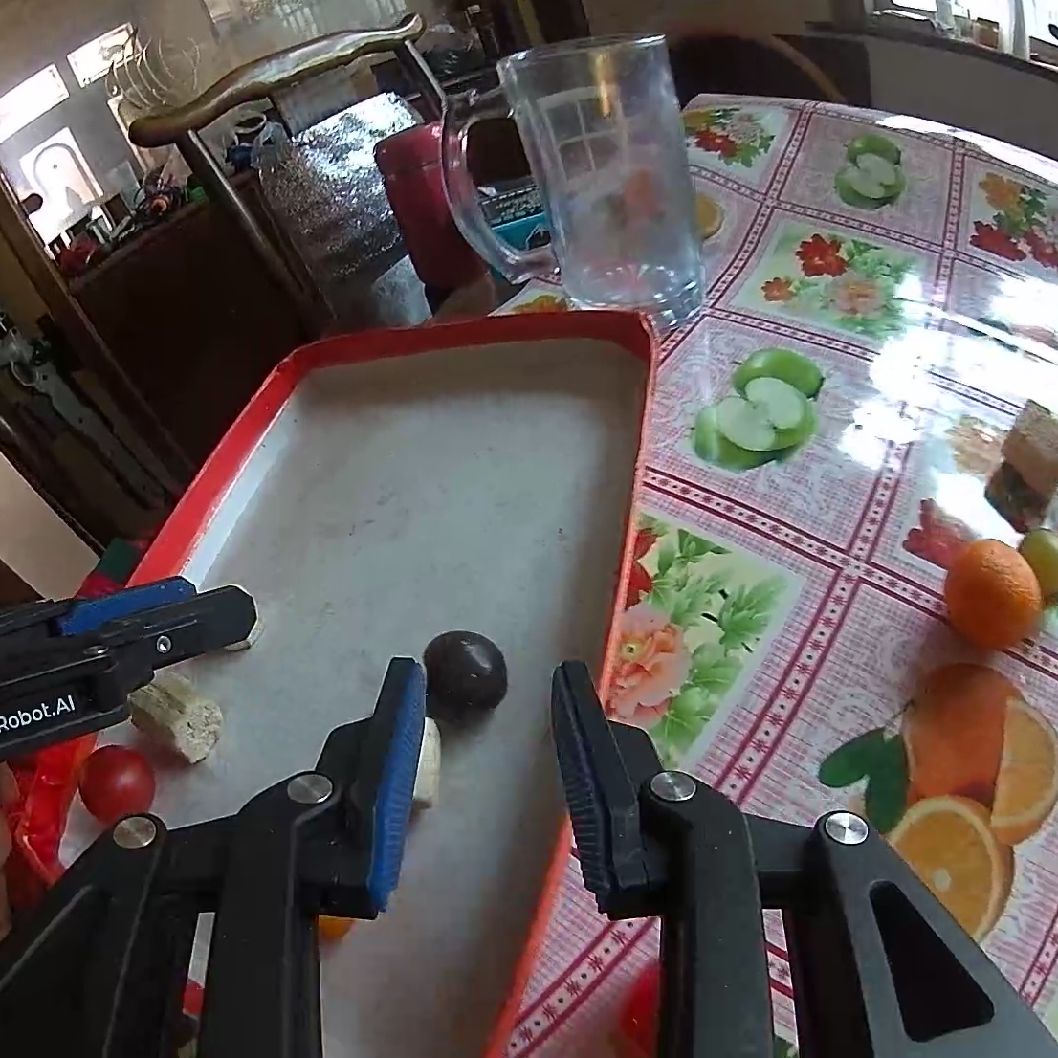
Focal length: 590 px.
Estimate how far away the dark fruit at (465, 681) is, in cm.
18.5
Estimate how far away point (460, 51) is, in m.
1.066
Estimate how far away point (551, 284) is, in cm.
34.7
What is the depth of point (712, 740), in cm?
15.3
